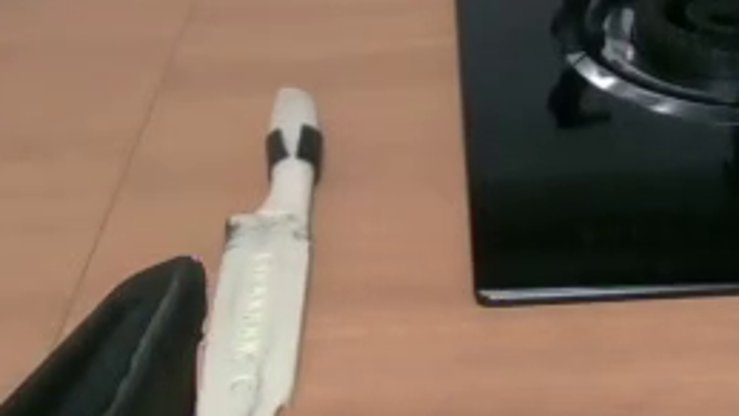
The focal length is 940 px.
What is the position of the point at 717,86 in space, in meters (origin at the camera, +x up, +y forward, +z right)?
(0.067, 0.506, 0.192)

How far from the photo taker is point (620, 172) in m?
0.46

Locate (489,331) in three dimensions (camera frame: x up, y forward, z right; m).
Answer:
(-0.053, 0.392, 0.051)

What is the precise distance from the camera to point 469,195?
45.1 cm

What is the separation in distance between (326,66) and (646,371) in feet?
0.87

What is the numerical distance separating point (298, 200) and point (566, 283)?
12.8 centimetres

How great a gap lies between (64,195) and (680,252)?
29.5 cm

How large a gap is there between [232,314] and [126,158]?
0.14m

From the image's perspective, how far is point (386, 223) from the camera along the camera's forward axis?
0.44m

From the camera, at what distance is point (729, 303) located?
39.3 centimetres

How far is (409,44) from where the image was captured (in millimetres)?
556

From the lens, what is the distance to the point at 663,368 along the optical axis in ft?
1.22

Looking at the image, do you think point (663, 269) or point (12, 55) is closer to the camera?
point (663, 269)

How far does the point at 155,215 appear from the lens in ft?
1.51

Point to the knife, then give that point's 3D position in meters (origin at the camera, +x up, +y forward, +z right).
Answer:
(263,289), at (-0.035, 0.399, -0.043)

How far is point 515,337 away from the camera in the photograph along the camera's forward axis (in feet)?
1.27
